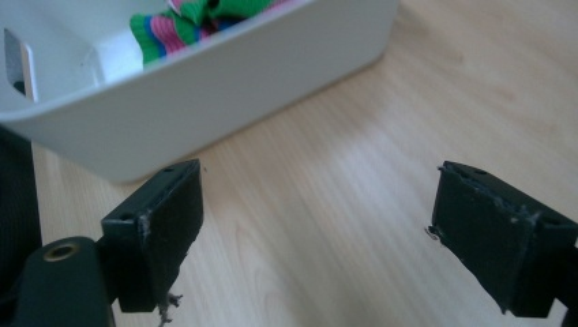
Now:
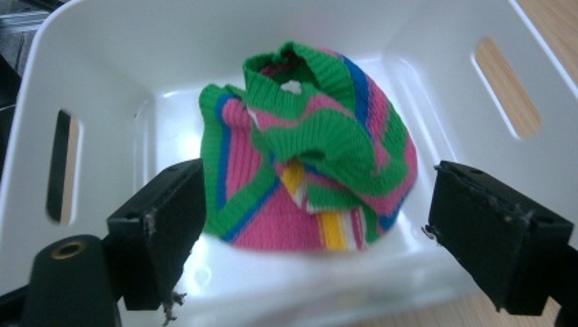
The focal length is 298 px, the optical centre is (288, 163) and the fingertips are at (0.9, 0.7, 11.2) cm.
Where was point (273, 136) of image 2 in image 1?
[187, 6]
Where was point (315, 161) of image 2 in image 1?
[217, 7]
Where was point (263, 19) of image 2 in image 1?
out of view
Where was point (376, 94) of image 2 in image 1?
out of view
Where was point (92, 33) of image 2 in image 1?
out of view
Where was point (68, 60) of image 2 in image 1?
out of view
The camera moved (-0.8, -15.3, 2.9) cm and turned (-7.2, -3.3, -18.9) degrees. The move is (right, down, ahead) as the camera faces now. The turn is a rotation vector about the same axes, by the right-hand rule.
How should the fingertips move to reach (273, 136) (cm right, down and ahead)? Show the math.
Same point in image 1: (187, 6)
Lens distortion: small
With the camera's turn undone = (187, 6) rotated by (7.2, 3.3, 18.9) degrees = (264, -67)
Parallax in y = -67 - 136 = -203 px
Pixels from centre = -67 - 163 = -230 px
Depth = (focal length * move down - pixels from centre * move ahead) / parallax = (298 * (-15.3) - (-230) * 2.9) / (-203) = (-4559.4 - (-667)) / (-203) = -3892.4 / (-203) = 19.2 cm
Right of the camera = (x - centre x) * depth / focal length = (273 - 288) * 19.2 / 298 = -1.0 cm
Down from the camera = (y - centre y) * depth / focal length = (136 - 163) * 19.2 / 298 = -1.7 cm
From the fingertips = (right, down, depth) - fingertips = (-1.0, -1.7, 19.2) - (0.9, 0.7, 11.2) = (-1.9, -2.4, 8.0) cm
If I closed now, would that point be between the fingertips? no
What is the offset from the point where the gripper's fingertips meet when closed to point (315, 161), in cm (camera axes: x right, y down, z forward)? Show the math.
Same point in image 1: (217, 7)
Lens distortion: small
With the camera's turn undone = (217, 7) rotated by (7.2, 3.3, 18.9) degrees = (294, -56)
Parallax in y = -56 - 161 = -217 px
Pixels from centre = -56 - 163 = -219 px
Depth = (focal length * move down - pixels from centre * move ahead) / parallax = (298 * (-15.3) - (-219) * 2.9) / (-217) = (-4559.4 - (-635.1)) / (-217) = -3924.3 / (-217) = 18.1 cm
Right of the camera = (x - centre x) * depth / focal length = (315 - 288) * 18.1 / 298 = 1.6 cm
Down from the camera = (y - centre y) * depth / focal length = (161 - 163) * 18.1 / 298 = -0.1 cm
From the fingertips = (right, down, depth) - fingertips = (1.6, -0.1, 18.1) - (0.9, 0.7, 11.2) = (0.7, -0.8, 6.9) cm
If I closed now, would that point be between the fingertips? no
